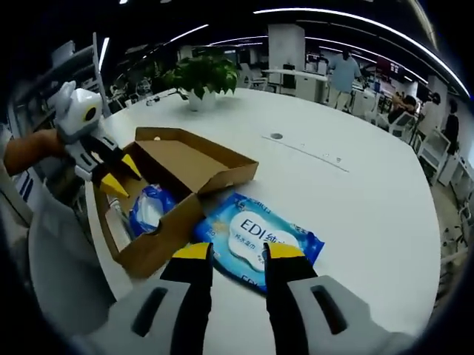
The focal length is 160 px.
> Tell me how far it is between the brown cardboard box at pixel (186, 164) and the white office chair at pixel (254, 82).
335.2 centimetres
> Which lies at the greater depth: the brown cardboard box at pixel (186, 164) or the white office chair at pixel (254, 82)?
The white office chair
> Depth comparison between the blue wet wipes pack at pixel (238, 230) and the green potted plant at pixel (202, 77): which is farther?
The green potted plant
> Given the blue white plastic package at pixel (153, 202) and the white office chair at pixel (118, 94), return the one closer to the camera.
The blue white plastic package
